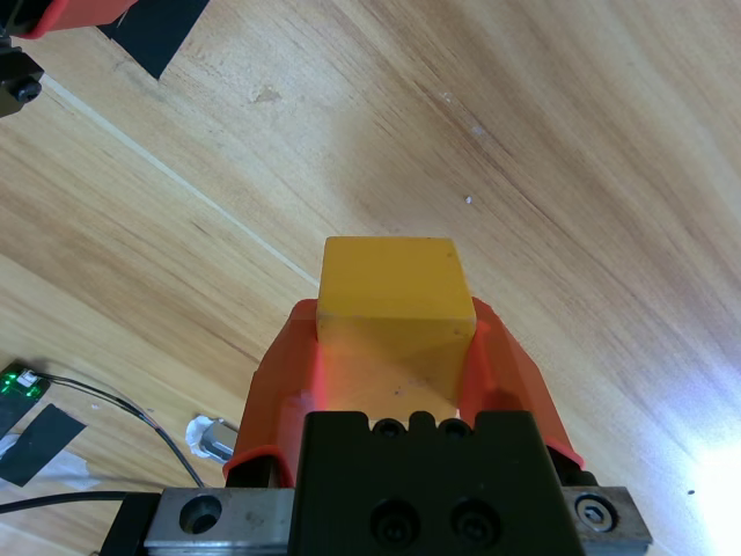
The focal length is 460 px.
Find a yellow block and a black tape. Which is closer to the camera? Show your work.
Yellow block: pixel (395, 313), depth ≈ 11.8 cm
Black tape: pixel (52, 429), depth ≈ 27.7 cm
Comparison: 11.8 < 27.7
Answer: yellow block
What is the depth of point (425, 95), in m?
0.177
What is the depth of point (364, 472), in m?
0.072
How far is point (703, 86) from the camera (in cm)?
17.5
